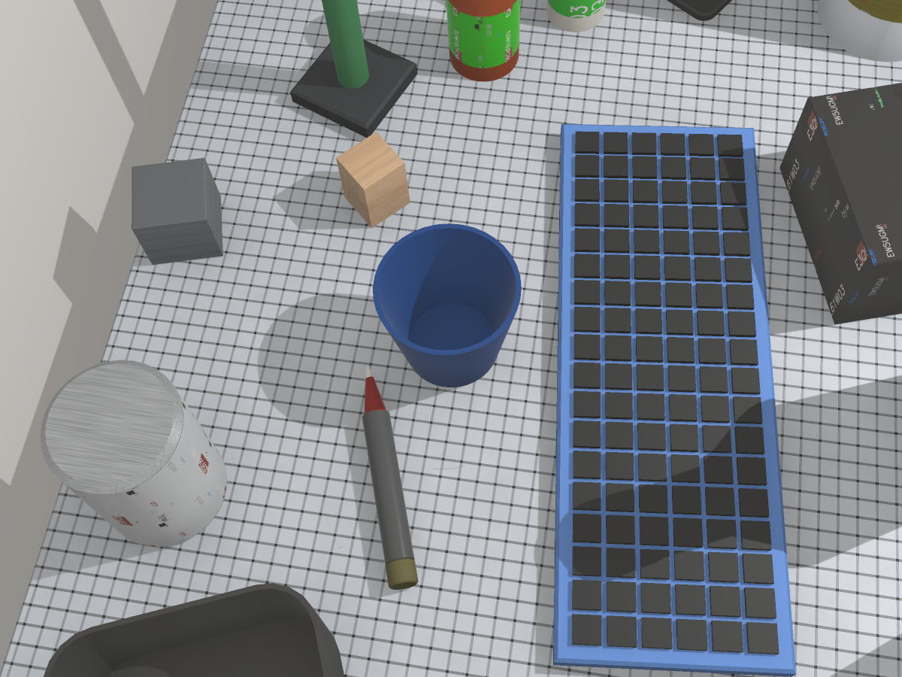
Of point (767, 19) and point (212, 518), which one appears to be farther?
point (767, 19)

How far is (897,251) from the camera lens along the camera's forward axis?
62.8 cm

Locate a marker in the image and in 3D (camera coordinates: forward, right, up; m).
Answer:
(388, 490), at (0.641, -0.037, -0.088)

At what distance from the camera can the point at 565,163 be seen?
0.738 metres

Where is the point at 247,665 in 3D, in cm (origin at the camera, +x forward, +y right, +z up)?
(61.5, -11.3, -18.2)

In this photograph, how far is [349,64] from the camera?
747mm

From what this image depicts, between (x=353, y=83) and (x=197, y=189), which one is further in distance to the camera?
(x=353, y=83)

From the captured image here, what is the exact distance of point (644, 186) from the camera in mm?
724

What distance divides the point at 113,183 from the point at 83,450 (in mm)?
319

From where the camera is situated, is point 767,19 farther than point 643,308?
Yes

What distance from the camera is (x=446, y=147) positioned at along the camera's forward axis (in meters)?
0.764

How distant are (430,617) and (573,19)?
433 mm

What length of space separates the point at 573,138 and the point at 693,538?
28.2cm

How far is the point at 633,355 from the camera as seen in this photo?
676 millimetres

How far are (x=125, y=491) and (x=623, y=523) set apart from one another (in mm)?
274

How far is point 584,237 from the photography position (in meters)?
0.709

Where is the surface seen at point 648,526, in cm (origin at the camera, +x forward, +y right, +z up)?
(62.6, 11.2, -10.7)

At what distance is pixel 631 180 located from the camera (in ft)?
2.396
